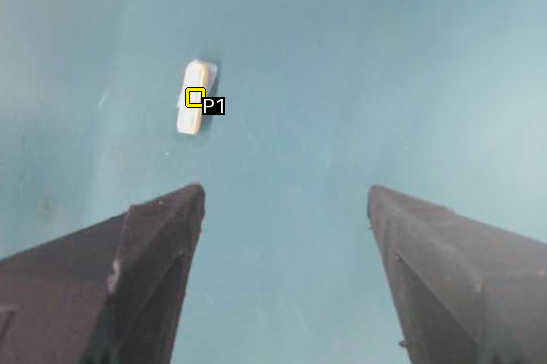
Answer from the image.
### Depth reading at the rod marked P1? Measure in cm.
20.9 cm

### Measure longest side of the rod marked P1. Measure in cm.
2.5 cm

